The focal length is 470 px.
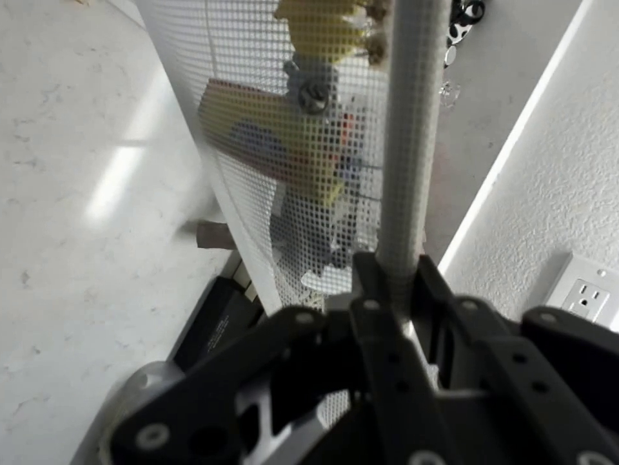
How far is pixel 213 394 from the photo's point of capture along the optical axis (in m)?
0.09

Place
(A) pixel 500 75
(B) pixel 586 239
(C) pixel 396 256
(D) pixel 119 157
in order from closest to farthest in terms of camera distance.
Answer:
(C) pixel 396 256 → (D) pixel 119 157 → (B) pixel 586 239 → (A) pixel 500 75

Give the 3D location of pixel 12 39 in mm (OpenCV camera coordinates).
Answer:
(-201, -131, 318)

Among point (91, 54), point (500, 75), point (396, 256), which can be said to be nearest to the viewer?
point (396, 256)

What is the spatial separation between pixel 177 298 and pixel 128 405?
12.2 centimetres

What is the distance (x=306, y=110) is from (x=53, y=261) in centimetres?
34.7

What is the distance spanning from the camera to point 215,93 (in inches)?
6.50

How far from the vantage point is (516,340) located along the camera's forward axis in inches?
4.10

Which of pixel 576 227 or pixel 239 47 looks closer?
pixel 239 47

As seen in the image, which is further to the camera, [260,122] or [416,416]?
[260,122]

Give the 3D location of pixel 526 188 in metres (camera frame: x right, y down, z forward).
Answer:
(0.256, -0.052, 0.562)

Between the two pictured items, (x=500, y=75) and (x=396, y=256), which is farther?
(x=500, y=75)

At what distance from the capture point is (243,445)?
0.290 ft

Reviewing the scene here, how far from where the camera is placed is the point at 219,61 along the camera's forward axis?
15.6 centimetres

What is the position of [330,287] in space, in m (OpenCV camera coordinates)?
(0.008, 0.021, 0.182)

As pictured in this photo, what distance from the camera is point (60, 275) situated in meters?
0.42

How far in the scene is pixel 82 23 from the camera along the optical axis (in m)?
0.34

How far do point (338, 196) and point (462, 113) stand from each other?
514 millimetres

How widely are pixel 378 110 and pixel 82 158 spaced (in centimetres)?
32.6

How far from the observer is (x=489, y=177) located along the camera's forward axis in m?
0.58

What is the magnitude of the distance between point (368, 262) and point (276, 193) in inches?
1.66

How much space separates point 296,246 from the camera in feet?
0.59

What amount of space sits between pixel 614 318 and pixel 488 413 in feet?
1.60
